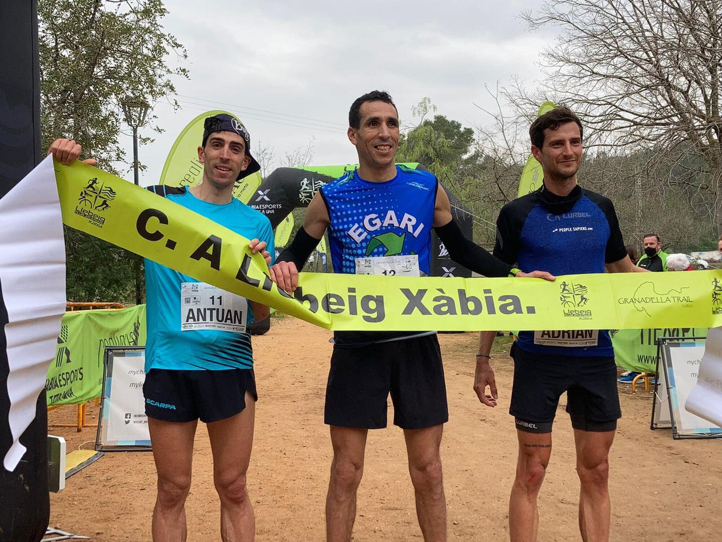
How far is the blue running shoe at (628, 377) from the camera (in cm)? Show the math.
Edges: (618, 380), (641, 373)
Actual span across the view ≈ 40.9 cm
Span in pixels = √((641 − 618)² + (380 − 373)²) = 24 px
Focal length ≈ 600 px
Depth = focal length × actual span / span in pixels = 600 × 40.9 / 24 = 1022.5 cm
